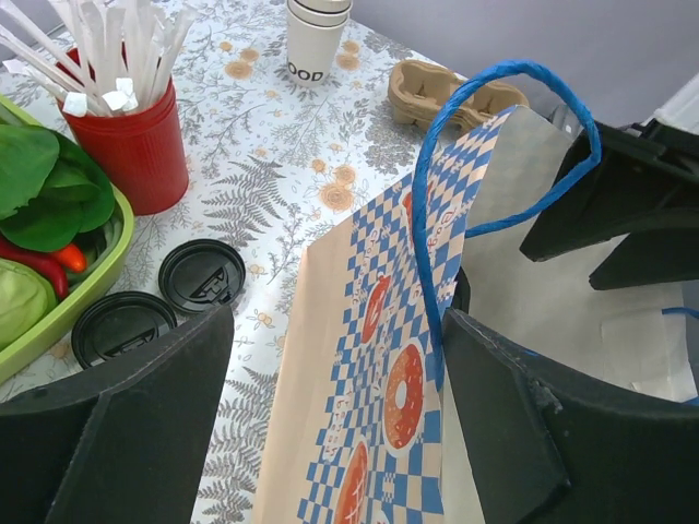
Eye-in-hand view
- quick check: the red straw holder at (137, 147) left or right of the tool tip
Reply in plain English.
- Relative to the end effector, the red straw holder at (137, 147) falls on the left.
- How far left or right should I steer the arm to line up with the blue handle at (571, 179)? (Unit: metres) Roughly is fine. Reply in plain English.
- The off-center distance of the blue handle at (571, 179) from the gripper centerline is 0.13 m right.
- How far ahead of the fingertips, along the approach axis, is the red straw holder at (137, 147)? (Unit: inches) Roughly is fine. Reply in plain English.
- The fingertips would draw even with the red straw holder at (137, 147) after a forward move of 11 in.
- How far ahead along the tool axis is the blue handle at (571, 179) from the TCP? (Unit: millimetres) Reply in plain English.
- The axial distance from the jaws to the blue handle at (571, 179) is 111 mm.
